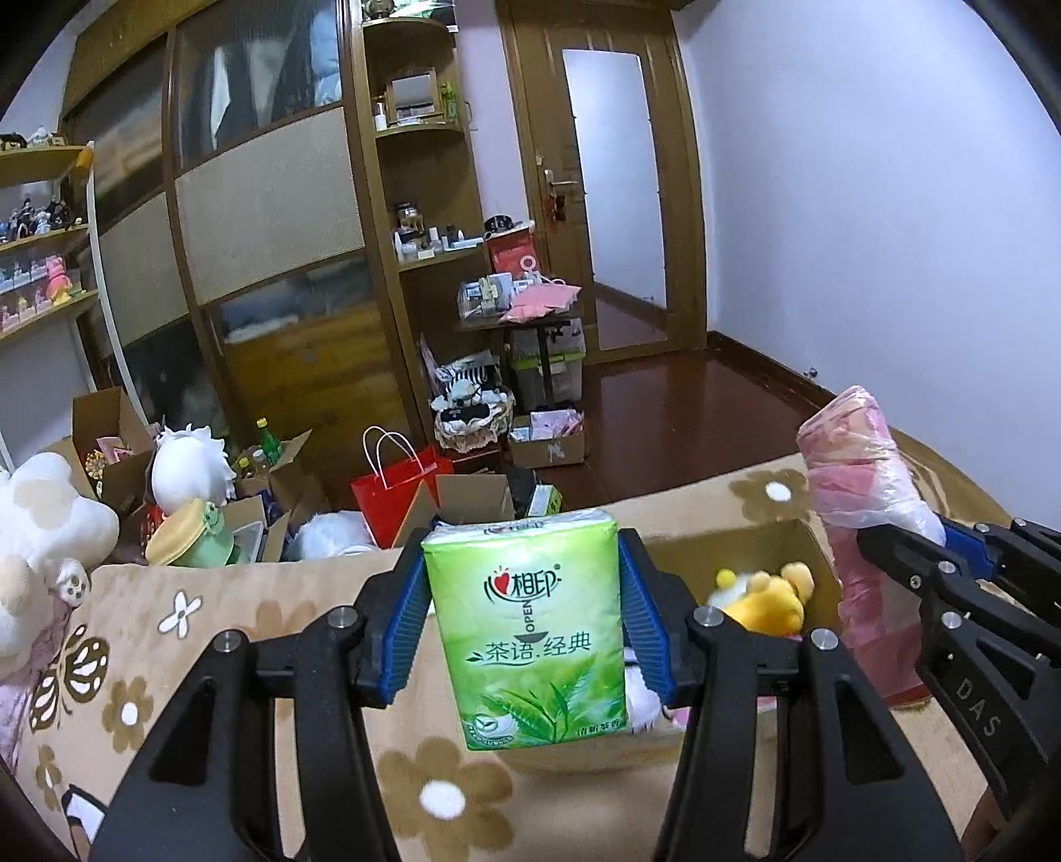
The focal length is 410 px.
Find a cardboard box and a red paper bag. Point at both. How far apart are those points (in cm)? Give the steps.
Cardboard box: at (481, 498), depth: about 87.8 cm
Red paper bag: at (384, 495), depth: about 85.0 cm
Difference in the image plane: about 21.0 cm
Depth difference = 87.8 - 85.0 = 2.8 cm
Distance = sqrt(difference in the image plane^2 + depth difference^2) = sqrt(21.0^2 + 2.8^2) = 21.2 cm
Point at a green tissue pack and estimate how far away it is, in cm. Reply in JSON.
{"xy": [524, 594], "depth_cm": 10.2}
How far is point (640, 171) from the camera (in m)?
1.654
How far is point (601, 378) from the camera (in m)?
1.969
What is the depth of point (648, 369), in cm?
200.7
